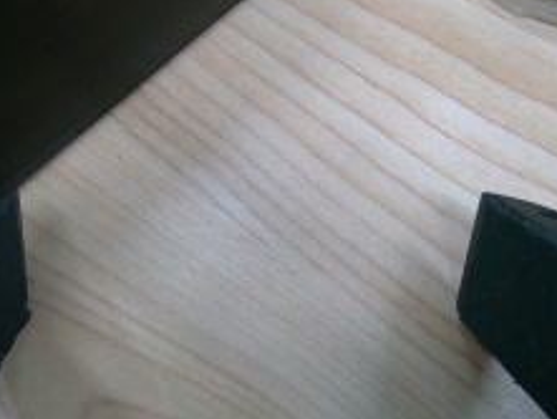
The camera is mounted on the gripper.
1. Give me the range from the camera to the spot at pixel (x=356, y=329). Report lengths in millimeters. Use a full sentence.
The spot at pixel (x=356, y=329) is at a depth of 104 mm.
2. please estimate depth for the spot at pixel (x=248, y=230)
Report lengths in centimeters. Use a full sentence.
The distance between the lens and the spot at pixel (x=248, y=230) is 10.9 cm.
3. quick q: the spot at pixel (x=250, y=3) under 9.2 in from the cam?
yes
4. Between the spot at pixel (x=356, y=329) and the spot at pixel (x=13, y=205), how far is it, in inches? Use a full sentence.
A straight line from the spot at pixel (x=13, y=205) to the spot at pixel (x=356, y=329) would be 2.5 in long.
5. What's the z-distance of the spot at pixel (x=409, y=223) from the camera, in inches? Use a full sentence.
In this image, the depth of the spot at pixel (x=409, y=223) is roughly 4.5 in.
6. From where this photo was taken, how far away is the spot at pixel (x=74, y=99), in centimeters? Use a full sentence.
The distance between the lens and the spot at pixel (x=74, y=99) is 10.1 cm.
